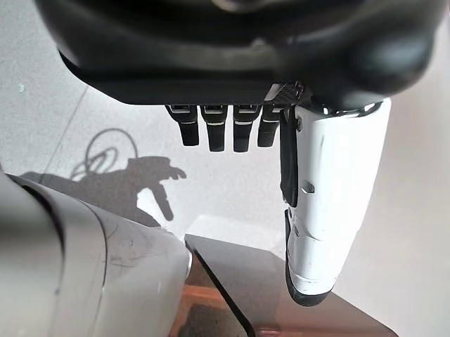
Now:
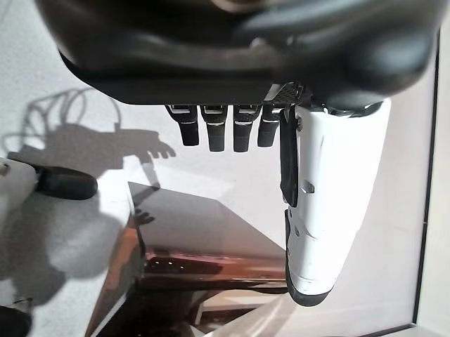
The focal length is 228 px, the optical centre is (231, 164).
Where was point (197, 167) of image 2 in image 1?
[249, 216]
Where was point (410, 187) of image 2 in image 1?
out of view
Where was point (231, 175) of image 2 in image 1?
[282, 223]
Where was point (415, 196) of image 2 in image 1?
out of view
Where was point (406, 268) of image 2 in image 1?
out of view
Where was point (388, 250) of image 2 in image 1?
out of view
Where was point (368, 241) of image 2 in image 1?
[431, 296]
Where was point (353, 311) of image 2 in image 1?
out of view
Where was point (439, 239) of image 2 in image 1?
out of view
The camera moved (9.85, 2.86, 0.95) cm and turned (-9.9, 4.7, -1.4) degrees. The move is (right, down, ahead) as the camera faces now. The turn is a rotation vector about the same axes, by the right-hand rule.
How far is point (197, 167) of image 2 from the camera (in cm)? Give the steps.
Match in image 1: (249, 216)
Lens distortion: small
Corrected for the turn = (249, 216) rotated by (9.9, -4.7, 1.4) degrees = (229, 176)
Disparity in x = 229 - 197 = 32 px
Pixels from centre = 229 - 231 = -2 px
Depth = (focal length * move right - pixels from centre * move ahead) / disparity = (228 * 9.85 - (-2) * 0.95) / 32 = (2245.8 - (-1.9)) / 32 = 2247.7 / 32 = 70.2 cm
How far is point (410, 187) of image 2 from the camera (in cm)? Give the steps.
Match in image 1: out of view, so can't triangulate
Depth by eye ~ 129.7 cm
